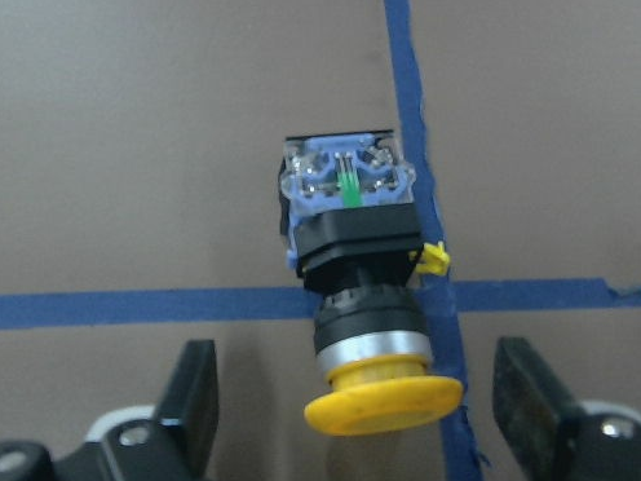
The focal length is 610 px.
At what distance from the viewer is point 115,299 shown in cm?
17.2

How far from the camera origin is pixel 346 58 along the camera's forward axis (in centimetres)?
21.5

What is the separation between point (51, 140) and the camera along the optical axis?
0.191m

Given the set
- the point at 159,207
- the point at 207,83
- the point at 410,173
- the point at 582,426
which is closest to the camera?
the point at 582,426

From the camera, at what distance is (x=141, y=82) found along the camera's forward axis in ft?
0.665

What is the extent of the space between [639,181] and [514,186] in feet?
0.145

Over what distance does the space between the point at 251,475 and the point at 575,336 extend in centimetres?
10.1

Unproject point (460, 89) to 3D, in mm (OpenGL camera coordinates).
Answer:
(50, 54, -214)

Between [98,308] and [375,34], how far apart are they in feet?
0.446

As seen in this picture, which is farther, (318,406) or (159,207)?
(159,207)

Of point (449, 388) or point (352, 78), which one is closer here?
point (449, 388)

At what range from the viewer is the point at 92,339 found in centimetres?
16.7

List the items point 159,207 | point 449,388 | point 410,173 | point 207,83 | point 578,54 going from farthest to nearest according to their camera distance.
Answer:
point 578,54, point 207,83, point 159,207, point 410,173, point 449,388

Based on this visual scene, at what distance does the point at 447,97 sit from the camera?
8.35 inches

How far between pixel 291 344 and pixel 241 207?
4.6 cm

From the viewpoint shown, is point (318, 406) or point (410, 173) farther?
point (410, 173)

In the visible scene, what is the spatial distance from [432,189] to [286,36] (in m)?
0.078

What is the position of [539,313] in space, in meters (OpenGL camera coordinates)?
(0.065, -0.022, -0.182)

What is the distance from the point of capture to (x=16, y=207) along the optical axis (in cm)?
18.1

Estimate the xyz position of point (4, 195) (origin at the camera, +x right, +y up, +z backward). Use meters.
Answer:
(-0.096, 0.014, -0.182)

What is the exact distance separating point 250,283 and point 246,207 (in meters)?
0.025

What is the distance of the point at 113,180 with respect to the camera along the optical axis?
18.7 centimetres

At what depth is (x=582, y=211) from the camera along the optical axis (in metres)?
0.198
